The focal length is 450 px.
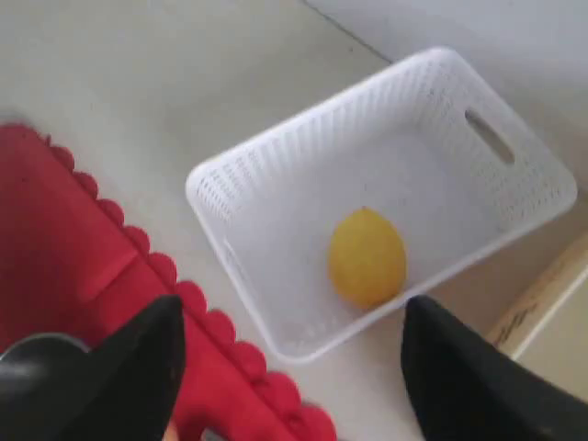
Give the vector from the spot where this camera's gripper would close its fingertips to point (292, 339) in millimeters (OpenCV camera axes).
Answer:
(-1, 70, 225)

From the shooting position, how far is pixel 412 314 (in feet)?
0.36

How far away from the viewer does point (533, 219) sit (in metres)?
0.28

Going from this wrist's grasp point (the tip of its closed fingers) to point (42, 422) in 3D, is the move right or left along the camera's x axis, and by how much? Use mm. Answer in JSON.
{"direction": "left", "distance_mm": 36}

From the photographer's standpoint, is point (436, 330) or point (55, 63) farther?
point (55, 63)

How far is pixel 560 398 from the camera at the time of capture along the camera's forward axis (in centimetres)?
7.3

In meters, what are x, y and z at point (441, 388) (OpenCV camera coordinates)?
(0.031, 0.039, 0.095)

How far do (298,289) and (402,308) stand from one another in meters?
0.08

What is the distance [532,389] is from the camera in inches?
2.98

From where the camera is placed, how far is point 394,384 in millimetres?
328

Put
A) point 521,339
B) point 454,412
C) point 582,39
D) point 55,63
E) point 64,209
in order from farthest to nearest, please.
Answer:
point 55,63, point 64,209, point 582,39, point 521,339, point 454,412

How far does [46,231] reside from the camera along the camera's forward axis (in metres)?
0.39

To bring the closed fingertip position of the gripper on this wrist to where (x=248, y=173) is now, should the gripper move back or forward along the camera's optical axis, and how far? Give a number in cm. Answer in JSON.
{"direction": "forward", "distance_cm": 21.7}

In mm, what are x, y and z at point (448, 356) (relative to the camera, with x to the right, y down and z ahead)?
(31, 31, 91)

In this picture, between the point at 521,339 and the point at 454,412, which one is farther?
the point at 521,339

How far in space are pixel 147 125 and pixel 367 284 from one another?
255 mm

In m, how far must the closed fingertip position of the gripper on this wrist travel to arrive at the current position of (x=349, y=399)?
0.24

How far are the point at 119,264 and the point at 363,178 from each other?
213 mm

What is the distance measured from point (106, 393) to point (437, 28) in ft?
1.17

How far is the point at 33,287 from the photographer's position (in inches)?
14.63

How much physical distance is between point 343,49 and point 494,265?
24.0 cm

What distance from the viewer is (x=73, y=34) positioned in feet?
1.55

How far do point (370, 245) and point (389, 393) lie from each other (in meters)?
0.11

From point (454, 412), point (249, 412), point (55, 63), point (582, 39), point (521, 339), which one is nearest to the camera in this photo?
point (454, 412)

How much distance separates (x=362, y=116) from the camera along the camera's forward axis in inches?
13.92

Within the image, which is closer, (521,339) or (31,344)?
(521,339)

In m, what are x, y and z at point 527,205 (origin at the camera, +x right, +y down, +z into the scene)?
(0.166, 0.002, 0.322)
